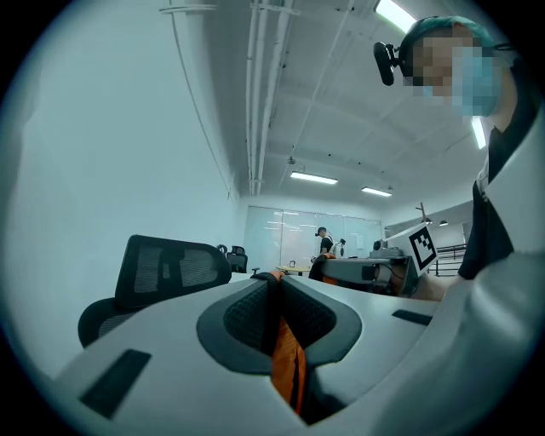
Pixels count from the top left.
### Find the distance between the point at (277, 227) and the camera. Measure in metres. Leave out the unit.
3.86

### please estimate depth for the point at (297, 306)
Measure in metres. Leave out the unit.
0.08

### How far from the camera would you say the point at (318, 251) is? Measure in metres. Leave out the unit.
3.86

